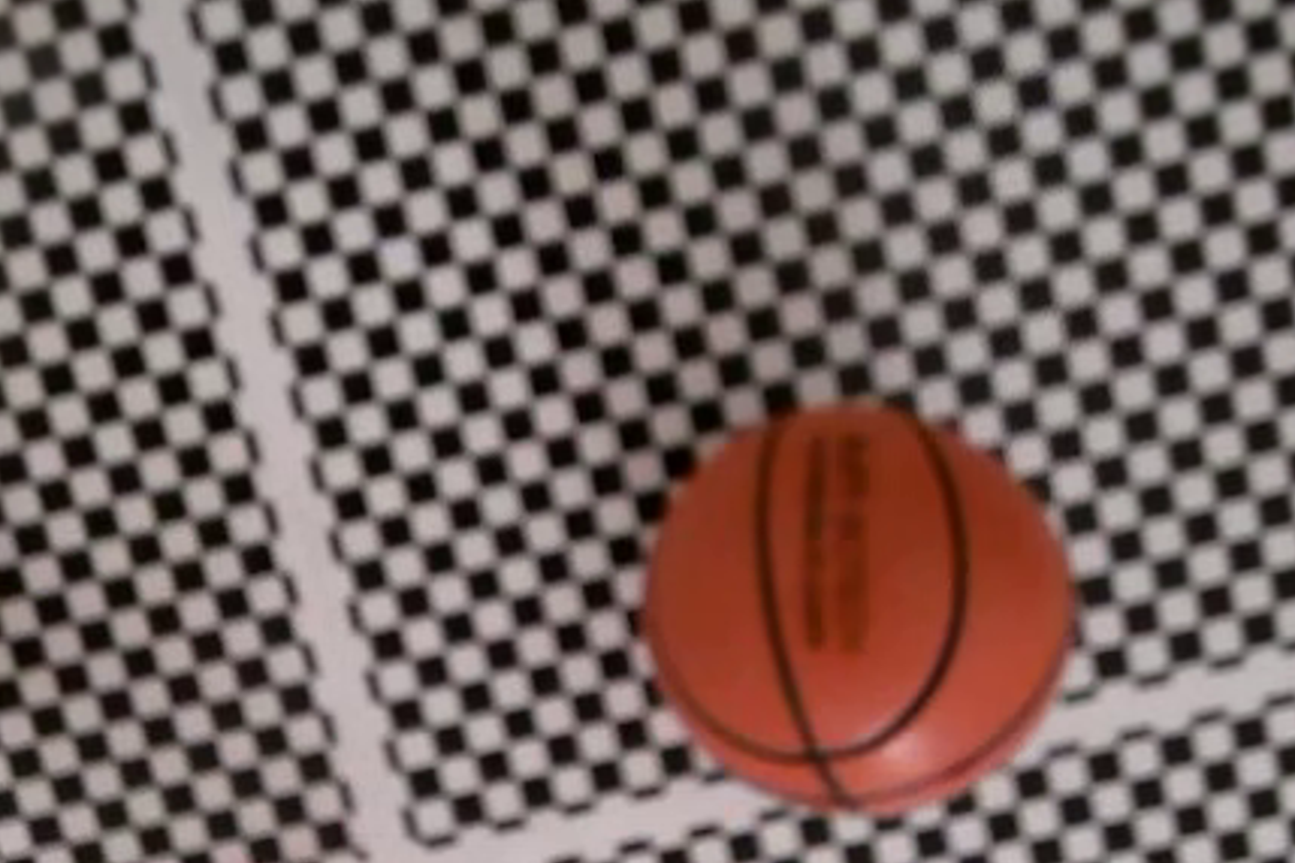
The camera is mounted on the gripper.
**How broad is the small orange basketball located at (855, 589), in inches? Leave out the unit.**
2.2

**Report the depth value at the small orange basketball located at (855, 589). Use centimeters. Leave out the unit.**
13.9

